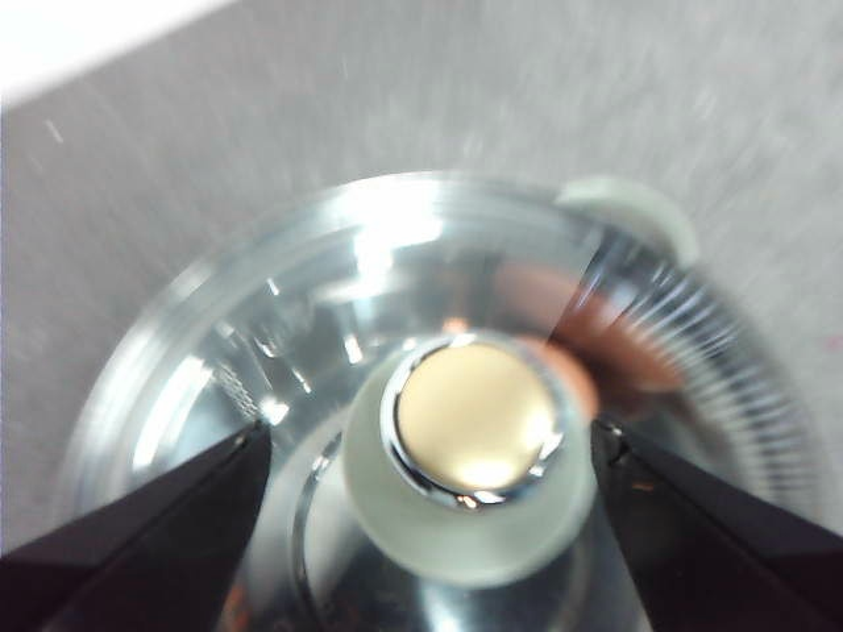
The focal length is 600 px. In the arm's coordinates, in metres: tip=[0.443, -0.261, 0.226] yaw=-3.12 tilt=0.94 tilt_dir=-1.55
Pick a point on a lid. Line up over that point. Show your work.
Lid: at (387, 312)
Going straight down, the gripper lands at: (431, 455)
Gap right in the picture ≈ -0.018 m
Gap up in the picture ≈ 0.095 m
Picture right, in the arm's axes = (cos(yaw), sin(yaw)) = (cos(-3.12), sin(-3.12)) = (-1.000, -0.022)
Picture up, in the arm's axes = (-sin(yaw), cos(yaw)) = (0.022, -1.000)
Move = gap right × picture right + gap up × picture up = -0.018 × (-1.000, -0.022) + 0.095 × (0.022, -1.000) = (0.020, -0.095) m
Target = tip + move = (0.443, -0.261) + (0.020, -0.095) = (0.463, -0.356) m
Distance to move = √(0.020² + (-0.095)²) = 0.097 m
Lined up to begin with (within 0.02 m)? 0.097 ≥ 0.02, so no
